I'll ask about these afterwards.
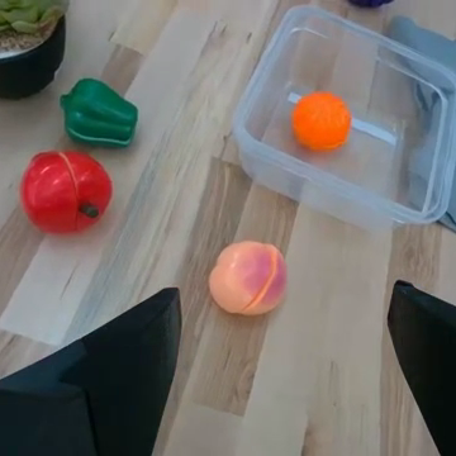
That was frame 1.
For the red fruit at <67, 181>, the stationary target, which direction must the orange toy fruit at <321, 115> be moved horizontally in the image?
Left
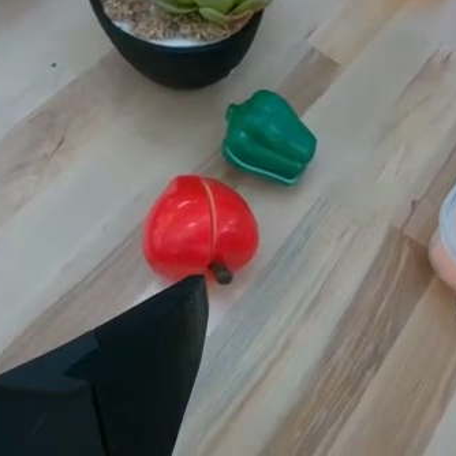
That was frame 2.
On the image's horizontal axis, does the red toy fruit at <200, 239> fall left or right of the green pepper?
Left
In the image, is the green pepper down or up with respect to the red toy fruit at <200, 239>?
Up
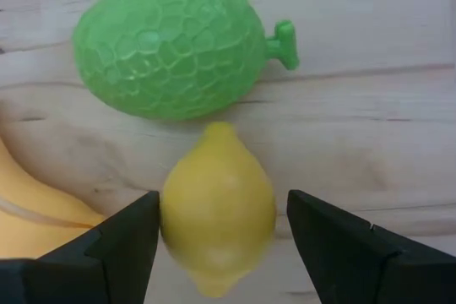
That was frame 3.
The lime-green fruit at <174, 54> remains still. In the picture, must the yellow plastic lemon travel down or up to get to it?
Up
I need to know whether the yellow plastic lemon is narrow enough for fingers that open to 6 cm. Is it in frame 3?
Yes
